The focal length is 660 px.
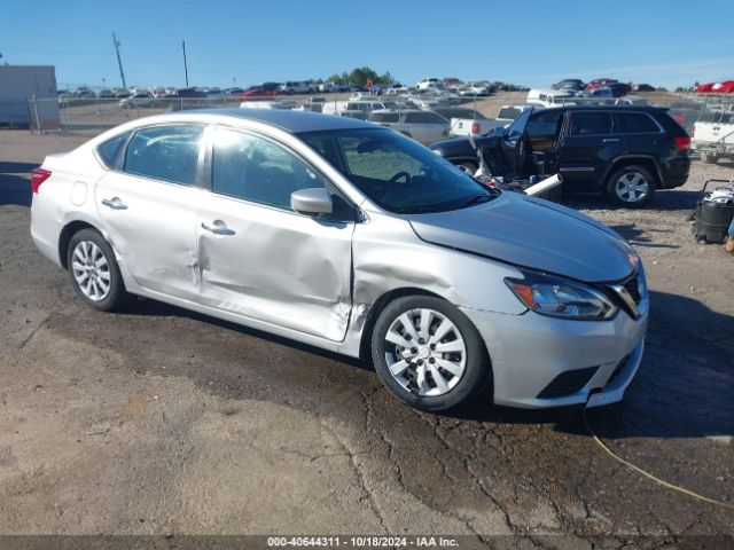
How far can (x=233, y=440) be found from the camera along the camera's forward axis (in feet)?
11.8

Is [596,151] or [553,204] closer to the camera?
[553,204]

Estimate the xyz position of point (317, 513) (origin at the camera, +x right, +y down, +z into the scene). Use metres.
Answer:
(-0.23, 1.08, 3.01)

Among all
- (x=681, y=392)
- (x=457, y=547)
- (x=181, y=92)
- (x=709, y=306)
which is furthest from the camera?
(x=181, y=92)

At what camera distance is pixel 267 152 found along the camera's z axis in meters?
4.49

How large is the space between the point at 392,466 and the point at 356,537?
1.86 feet

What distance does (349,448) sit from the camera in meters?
3.54

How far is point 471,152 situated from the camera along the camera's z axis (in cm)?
1109

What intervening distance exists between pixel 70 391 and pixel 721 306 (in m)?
5.34

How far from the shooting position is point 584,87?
63.5 m

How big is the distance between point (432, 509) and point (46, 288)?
4.64 m

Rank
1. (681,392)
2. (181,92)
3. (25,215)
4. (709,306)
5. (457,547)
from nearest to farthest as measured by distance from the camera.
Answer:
1. (457,547)
2. (681,392)
3. (709,306)
4. (25,215)
5. (181,92)

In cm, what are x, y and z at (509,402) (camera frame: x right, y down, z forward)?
(78, 70, 361)

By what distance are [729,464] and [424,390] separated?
1.62 m

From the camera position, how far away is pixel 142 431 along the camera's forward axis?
3.68 meters

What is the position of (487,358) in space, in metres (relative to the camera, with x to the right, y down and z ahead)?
(0.66, 0.45, 3.62)

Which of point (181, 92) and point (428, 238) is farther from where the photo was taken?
point (181, 92)

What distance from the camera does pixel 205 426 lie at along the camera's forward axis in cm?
375

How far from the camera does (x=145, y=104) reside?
47.0 meters

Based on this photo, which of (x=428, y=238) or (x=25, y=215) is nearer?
(x=428, y=238)

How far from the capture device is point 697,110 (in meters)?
24.5

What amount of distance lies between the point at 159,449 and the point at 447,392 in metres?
1.58

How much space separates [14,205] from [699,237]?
989 cm
